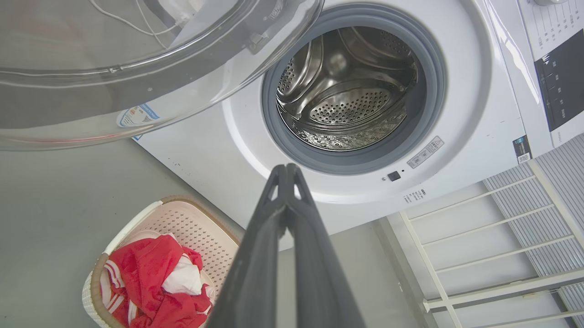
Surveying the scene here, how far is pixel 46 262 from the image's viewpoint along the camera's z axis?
35.6 cm

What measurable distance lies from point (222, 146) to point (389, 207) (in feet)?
1.406

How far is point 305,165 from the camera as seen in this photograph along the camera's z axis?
533mm

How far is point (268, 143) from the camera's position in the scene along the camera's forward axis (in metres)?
0.515

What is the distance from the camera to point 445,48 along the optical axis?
0.358 m

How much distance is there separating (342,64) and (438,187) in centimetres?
48.6

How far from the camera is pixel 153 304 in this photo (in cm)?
37.7

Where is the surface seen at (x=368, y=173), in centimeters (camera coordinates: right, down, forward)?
(18.1, 4.2, 52.8)

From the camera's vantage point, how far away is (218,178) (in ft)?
1.902

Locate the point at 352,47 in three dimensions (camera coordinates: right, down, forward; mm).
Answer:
(193, -345, 710)

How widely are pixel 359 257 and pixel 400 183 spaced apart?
917mm

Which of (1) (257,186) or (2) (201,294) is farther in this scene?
(1) (257,186)

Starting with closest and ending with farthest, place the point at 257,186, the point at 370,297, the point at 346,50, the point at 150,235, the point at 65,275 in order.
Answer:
the point at 65,275 → the point at 150,235 → the point at 257,186 → the point at 346,50 → the point at 370,297

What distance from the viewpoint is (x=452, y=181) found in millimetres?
482

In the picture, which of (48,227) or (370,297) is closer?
(48,227)

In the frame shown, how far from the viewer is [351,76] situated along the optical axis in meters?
0.768

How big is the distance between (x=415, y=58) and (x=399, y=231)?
6.373 feet

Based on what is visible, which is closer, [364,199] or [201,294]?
[201,294]

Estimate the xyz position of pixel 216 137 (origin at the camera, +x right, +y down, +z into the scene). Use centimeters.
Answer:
(-16.8, -4.2, 50.3)

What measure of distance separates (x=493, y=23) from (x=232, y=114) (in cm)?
46.9

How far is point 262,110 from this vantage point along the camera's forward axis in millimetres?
472

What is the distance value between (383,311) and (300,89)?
1243 millimetres

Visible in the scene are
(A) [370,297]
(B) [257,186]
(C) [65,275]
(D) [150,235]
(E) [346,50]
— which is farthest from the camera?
(A) [370,297]
